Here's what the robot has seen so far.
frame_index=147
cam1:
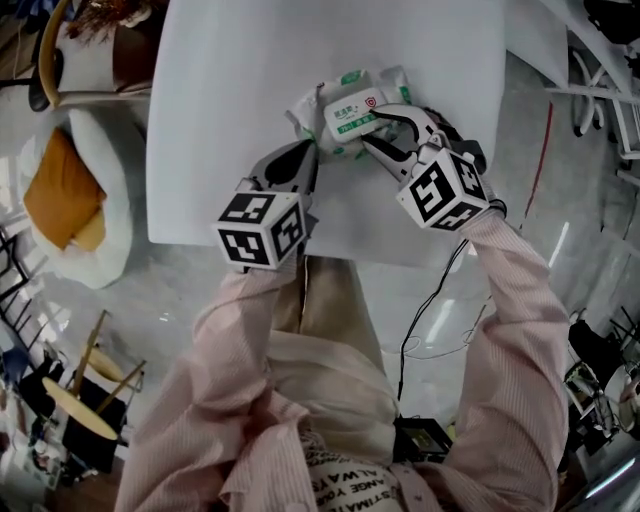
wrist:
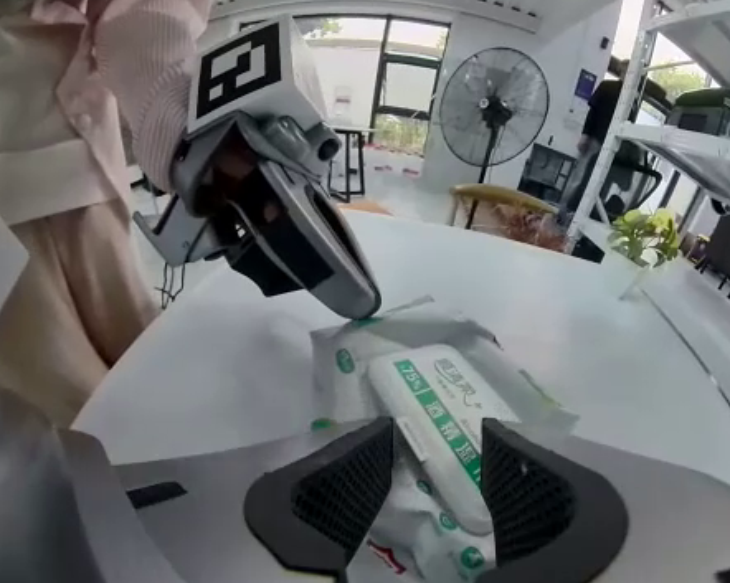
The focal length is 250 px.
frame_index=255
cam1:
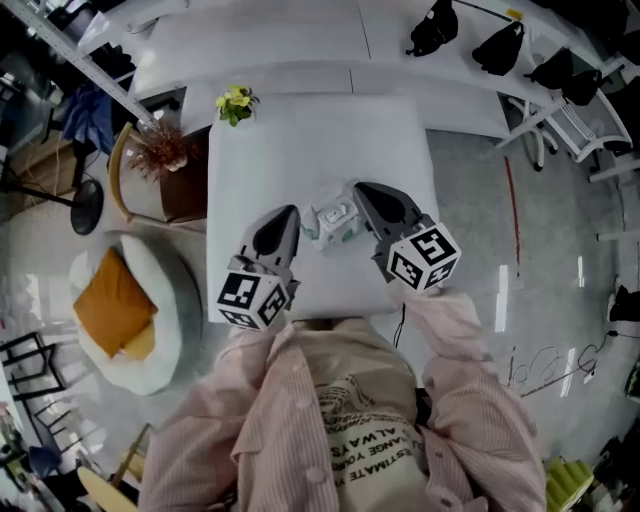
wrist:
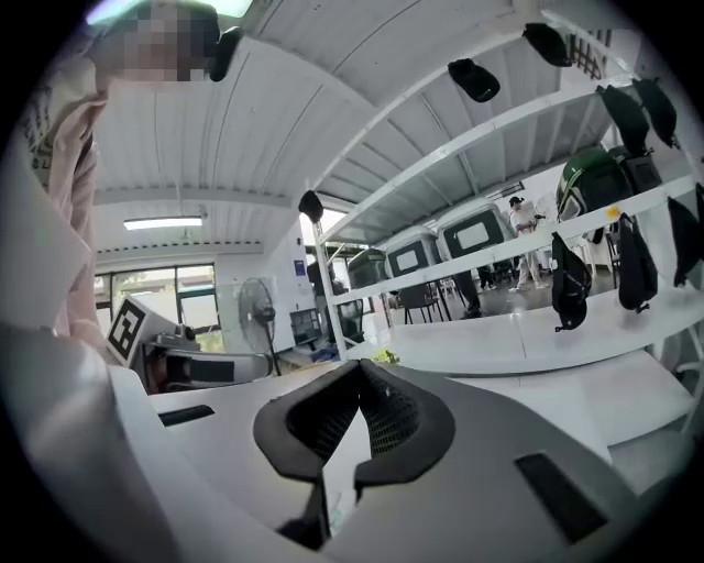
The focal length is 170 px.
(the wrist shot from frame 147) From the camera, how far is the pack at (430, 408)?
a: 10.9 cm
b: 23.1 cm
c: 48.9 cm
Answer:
a: 10.9 cm
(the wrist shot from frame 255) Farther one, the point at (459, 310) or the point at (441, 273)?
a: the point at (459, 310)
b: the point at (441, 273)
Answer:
a: the point at (459, 310)
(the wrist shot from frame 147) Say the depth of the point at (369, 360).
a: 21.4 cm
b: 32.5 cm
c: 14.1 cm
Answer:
c: 14.1 cm
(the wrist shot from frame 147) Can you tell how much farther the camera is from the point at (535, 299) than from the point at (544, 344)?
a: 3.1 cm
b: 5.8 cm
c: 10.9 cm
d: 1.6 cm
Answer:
b: 5.8 cm
